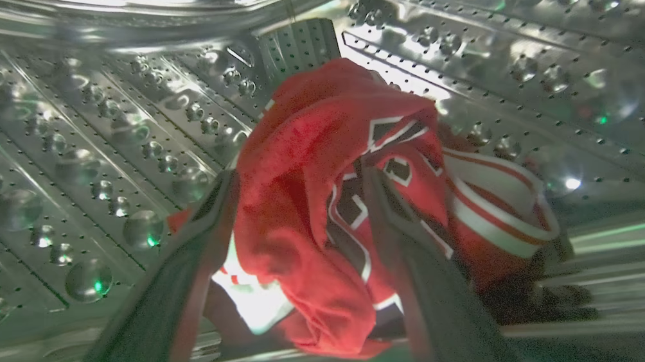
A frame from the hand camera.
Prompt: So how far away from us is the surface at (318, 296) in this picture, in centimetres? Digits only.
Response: 11.6

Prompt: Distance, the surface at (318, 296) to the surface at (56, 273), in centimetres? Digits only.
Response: 21.5

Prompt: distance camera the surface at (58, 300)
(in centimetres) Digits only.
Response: 21.4

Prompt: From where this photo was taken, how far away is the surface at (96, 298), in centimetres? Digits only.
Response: 22.4

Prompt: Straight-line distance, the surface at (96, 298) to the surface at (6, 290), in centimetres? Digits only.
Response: 5.6

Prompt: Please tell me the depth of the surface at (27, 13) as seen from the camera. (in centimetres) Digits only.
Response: 23.1

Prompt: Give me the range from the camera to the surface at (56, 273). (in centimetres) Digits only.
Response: 21.8

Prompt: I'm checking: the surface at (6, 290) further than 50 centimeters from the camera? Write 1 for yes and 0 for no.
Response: 0

